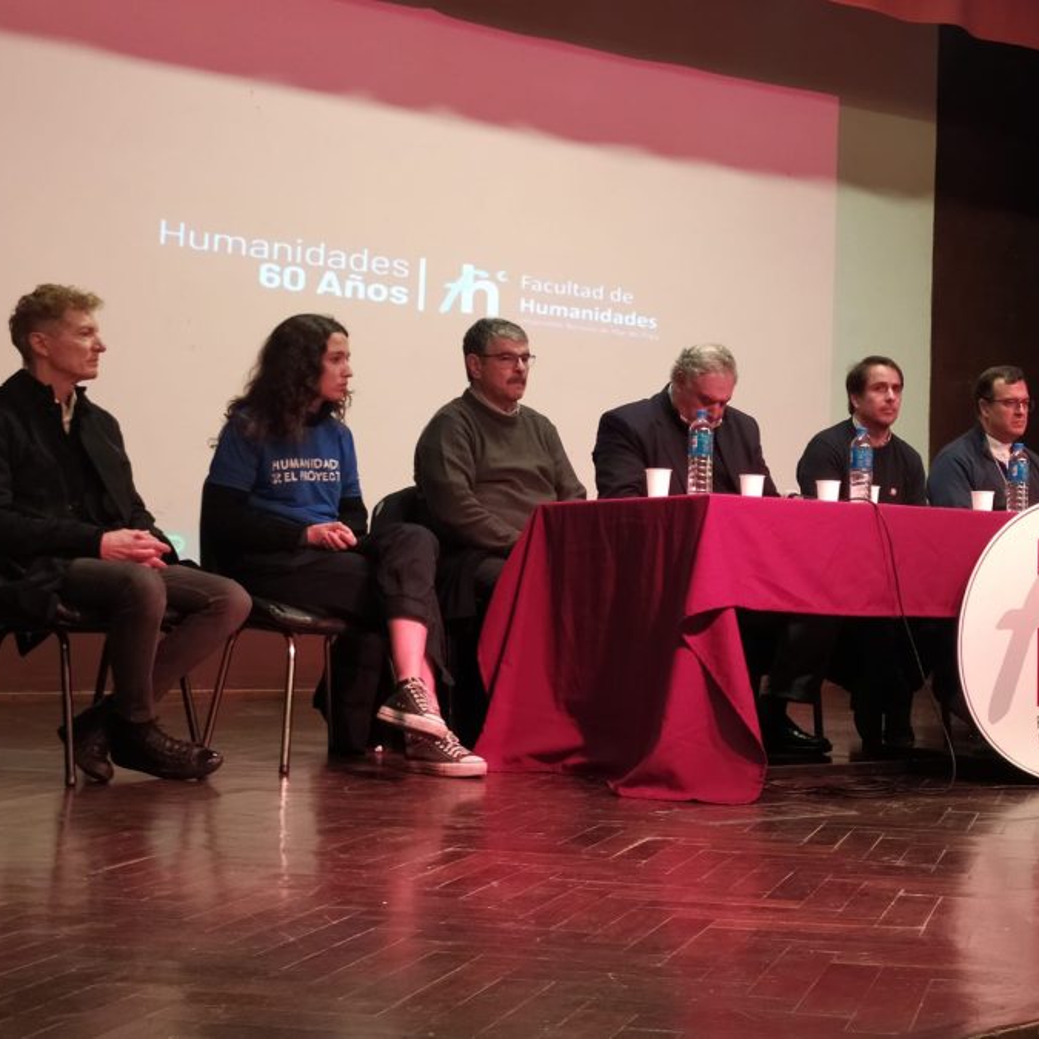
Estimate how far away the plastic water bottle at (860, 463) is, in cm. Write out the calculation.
Edges: (861, 424), (859, 501)
Physical span ≈ 21.1 cm
Span in the image = sqrt((861 - 859)^2 + (501 - 424)^2) = 77 px
Focal length ≈ 1590 px
Depth = focal length * physical span / span in the image = 1590 * 21.1 / 77 = 435.7 cm
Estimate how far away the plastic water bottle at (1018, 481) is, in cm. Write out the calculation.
Edges: (1018, 442), (1016, 512)
Physical span ≈ 19.8 cm
Span in the image = sqrt((1018 - 1016)^2 + (512 - 442)^2) = 70 px
Depth = focal length * physical span / span in the image = 1590 * 19.8 / 70 = 449.7 cm
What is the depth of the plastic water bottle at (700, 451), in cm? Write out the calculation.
Edges: (702, 408), (699, 494)
Physical span ≈ 22.5 cm
Span in the image = sqrt((702 - 699)^2 + (494 - 408)^2) = 86 px
Depth = focal length * physical span / span in the image = 1590 * 22.5 / 86 = 416.0 cm
